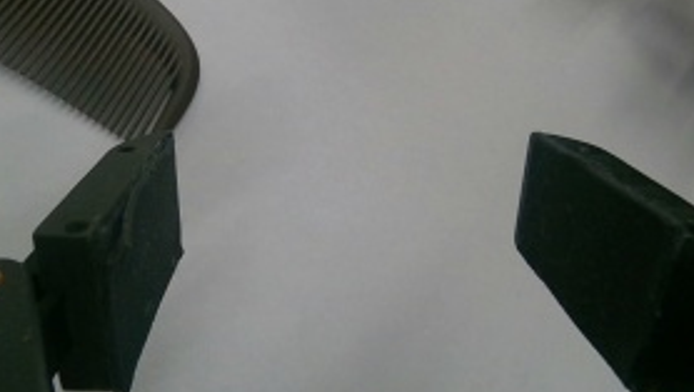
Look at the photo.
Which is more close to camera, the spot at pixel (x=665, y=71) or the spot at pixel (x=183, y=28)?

the spot at pixel (x=183, y=28)

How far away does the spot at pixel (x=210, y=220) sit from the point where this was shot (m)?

0.164 m

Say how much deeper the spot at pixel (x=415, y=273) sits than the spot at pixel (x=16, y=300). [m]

0.135 m

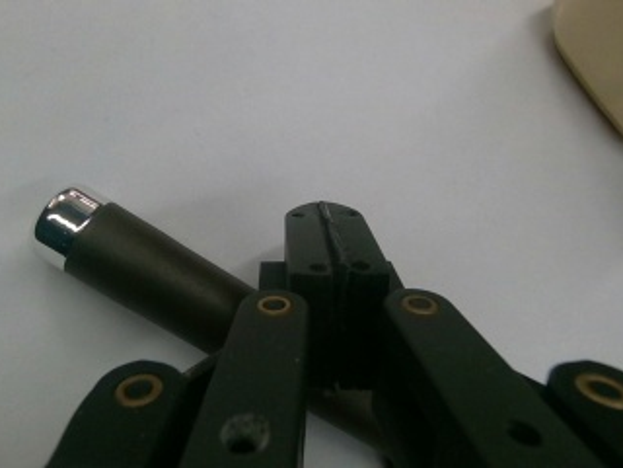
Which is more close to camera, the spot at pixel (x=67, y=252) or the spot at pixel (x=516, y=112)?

the spot at pixel (x=67, y=252)

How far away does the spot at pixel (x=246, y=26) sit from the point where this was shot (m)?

0.138 m

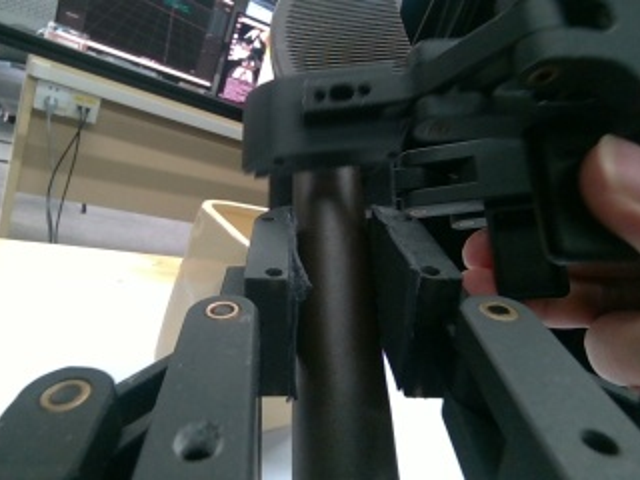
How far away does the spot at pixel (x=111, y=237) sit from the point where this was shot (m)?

2.005 m

